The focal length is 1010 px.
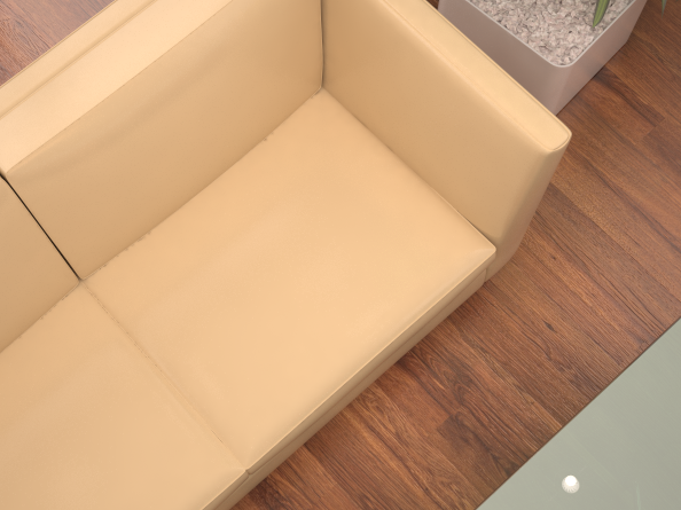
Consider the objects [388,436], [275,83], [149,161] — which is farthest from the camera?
[388,436]

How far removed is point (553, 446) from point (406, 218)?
63cm

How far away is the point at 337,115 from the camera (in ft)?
8.11

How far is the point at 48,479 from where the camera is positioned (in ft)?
6.93

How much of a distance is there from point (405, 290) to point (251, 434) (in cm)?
47

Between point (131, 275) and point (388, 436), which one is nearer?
point (131, 275)

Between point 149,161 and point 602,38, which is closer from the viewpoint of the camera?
point 149,161

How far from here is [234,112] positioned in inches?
88.6

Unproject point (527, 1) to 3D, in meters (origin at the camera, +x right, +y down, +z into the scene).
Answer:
(0.49, -0.66, 2.73)

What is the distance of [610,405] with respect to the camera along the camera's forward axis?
2.05m

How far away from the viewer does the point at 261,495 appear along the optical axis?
2.52 m

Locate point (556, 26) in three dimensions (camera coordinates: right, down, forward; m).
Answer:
(0.56, -0.59, 2.70)

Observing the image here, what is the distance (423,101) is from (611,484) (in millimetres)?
880

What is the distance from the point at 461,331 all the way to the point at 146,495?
0.98 meters

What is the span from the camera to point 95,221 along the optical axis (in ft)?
7.13

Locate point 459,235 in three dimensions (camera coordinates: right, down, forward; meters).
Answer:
(0.27, -0.04, 2.34)

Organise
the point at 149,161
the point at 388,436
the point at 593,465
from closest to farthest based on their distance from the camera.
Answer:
the point at 593,465 < the point at 149,161 < the point at 388,436

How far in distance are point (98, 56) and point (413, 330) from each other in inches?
35.5

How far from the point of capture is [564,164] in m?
2.87

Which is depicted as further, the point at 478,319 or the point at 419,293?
the point at 478,319

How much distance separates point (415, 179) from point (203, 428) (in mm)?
763

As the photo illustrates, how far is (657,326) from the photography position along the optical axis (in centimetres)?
270

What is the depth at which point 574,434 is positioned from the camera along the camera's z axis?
2025 millimetres
